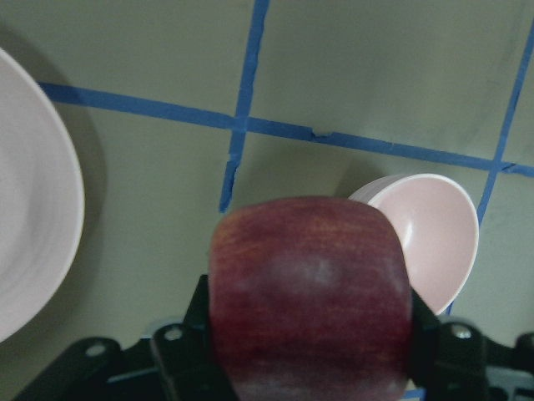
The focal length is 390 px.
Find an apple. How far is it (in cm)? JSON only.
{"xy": [310, 294], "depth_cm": 12.2}
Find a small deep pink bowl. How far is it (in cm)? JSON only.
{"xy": [430, 212], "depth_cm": 30.8}
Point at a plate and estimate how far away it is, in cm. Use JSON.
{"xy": [42, 184], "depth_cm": 22.2}
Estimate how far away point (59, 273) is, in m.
0.221
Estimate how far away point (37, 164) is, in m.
0.219
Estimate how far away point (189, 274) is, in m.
0.277
